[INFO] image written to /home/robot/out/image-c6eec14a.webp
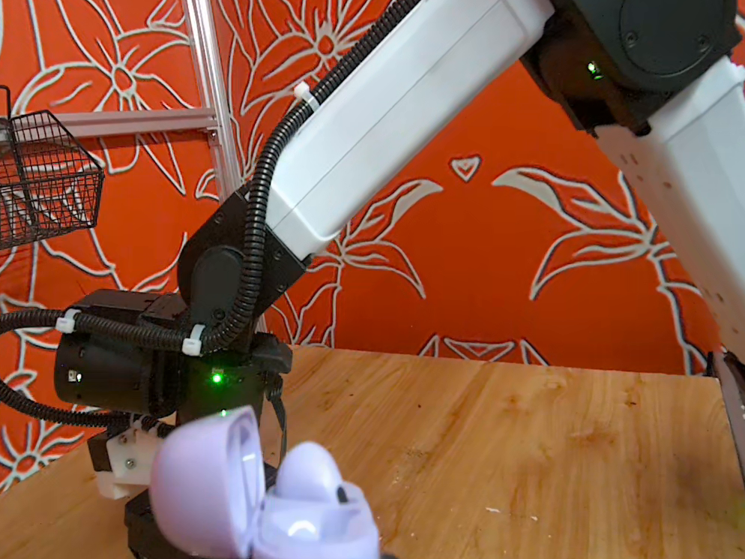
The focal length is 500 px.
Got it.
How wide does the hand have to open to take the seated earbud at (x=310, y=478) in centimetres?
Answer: 1.1 cm
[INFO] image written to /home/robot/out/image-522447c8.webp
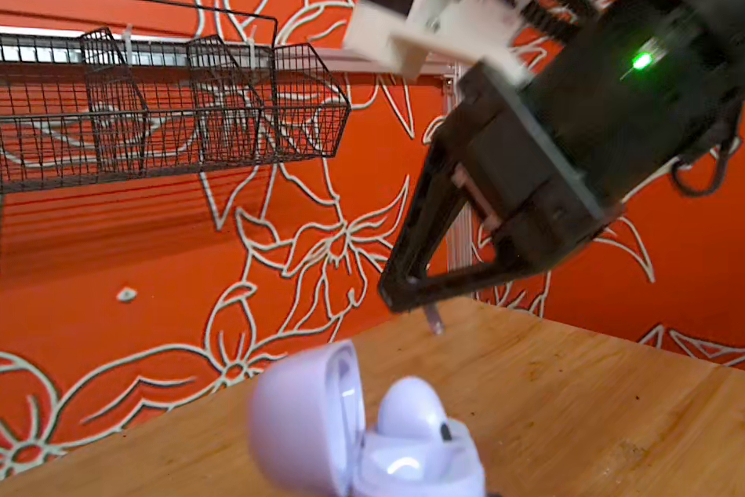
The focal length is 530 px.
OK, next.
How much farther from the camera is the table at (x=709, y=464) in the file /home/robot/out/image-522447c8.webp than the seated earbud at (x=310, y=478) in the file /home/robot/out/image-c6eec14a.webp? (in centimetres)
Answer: 39.9 cm
